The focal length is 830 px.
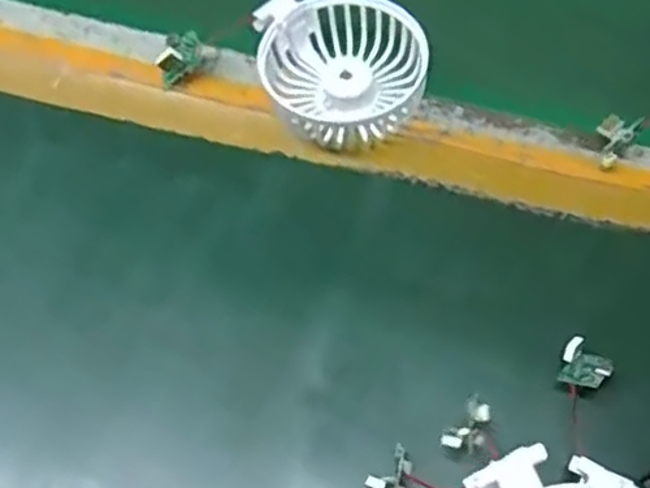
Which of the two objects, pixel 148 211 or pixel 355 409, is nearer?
pixel 355 409

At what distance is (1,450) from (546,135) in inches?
12.86

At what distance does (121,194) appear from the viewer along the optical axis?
0.478m

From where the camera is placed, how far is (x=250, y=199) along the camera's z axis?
0.469 meters

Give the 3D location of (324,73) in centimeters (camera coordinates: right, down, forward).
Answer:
(0.1, -9.3, 47.6)

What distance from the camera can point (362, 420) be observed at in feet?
1.337

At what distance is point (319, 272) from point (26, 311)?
15.1 cm

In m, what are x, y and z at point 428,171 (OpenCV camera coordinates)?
(0.057, -0.039, 0.455)

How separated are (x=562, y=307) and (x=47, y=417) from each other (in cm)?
26.5

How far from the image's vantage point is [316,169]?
467mm

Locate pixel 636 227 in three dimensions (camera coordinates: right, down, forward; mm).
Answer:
(167, -10, 431)

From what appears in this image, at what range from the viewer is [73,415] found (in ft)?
1.381

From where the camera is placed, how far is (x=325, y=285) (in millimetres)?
443

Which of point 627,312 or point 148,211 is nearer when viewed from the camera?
point 627,312

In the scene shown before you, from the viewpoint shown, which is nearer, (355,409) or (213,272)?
(355,409)

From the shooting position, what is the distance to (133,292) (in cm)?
45.2

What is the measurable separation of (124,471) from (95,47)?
0.831 feet

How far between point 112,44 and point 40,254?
0.139m

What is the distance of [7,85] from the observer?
0.503m

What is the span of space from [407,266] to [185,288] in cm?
11.8

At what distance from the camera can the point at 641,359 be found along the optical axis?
1.310 feet
